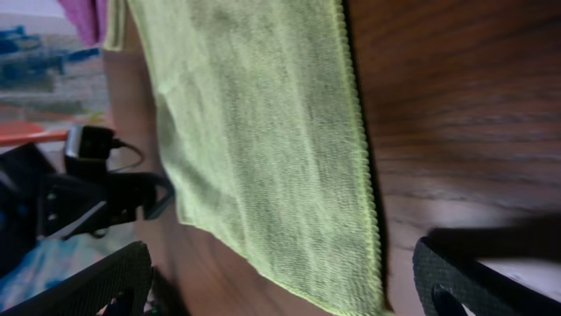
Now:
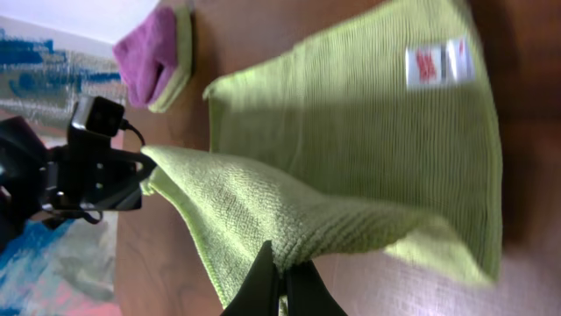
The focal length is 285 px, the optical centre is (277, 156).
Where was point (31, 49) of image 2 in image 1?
[4, 38]
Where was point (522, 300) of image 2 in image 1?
out of view
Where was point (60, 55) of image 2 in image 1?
[34, 40]
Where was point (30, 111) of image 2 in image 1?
[22, 100]
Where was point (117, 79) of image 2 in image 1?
[97, 54]
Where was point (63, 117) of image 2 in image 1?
[54, 100]
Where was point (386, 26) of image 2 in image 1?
out of view
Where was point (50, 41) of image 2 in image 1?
[20, 27]
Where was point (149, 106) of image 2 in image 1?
[102, 44]
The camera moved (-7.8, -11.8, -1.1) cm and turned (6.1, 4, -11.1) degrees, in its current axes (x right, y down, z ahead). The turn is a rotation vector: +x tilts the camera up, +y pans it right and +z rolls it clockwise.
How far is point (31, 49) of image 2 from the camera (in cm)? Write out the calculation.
Match in image 1: (4, 38)
Lens distortion: small
With the camera's turn undone = (4, 38) rotated by (-6.1, -4, 11.1) degrees = (4, 13)
Shift in y = 13 - 49 = -36 px
Pixels from centre = 13 - 156 = -143 px
Depth = (focal length × move down - pixels from centre × move ahead) / shift = (285 × (-11.8) - (-143) × (-1.1)) / (-36) = (-3363 - 157.3) / (-36) = -3520.3 / (-36) = 97.8 cm
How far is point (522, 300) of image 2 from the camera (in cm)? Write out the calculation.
Match in image 1: out of view, so can't triangulate
Estimated depth ≈ 12.0 cm
